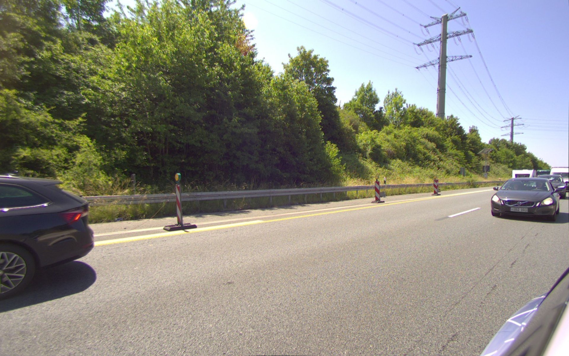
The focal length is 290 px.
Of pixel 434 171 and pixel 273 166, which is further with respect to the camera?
pixel 434 171

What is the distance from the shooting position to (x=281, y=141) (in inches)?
712

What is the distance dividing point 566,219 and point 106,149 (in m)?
18.4

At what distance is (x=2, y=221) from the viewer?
3.47m

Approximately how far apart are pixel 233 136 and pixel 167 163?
451 cm

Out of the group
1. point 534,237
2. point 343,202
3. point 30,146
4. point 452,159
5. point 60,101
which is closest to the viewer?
point 534,237

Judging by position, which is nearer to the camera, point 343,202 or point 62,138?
point 62,138

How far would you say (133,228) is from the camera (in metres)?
8.11

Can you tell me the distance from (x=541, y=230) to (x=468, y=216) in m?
2.77

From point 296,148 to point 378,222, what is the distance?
1071cm

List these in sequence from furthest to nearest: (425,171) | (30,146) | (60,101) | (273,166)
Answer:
1. (425,171)
2. (273,166)
3. (60,101)
4. (30,146)

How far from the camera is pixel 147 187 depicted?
12.4 m

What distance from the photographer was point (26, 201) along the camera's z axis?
12.3ft

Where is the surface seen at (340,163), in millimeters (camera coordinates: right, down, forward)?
(4647, -856, 23012)

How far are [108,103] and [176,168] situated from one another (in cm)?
435

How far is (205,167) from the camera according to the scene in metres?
15.8

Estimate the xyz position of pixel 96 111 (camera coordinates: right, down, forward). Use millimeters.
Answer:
(-8662, -2850, 13829)

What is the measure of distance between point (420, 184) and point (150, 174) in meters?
23.3

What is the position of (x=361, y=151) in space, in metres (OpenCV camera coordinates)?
(8.81, -2.44, 31.92)

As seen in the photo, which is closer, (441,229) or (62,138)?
(441,229)

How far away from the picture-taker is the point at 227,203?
42.9 feet

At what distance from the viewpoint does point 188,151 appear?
19170 mm

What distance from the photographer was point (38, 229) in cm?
372
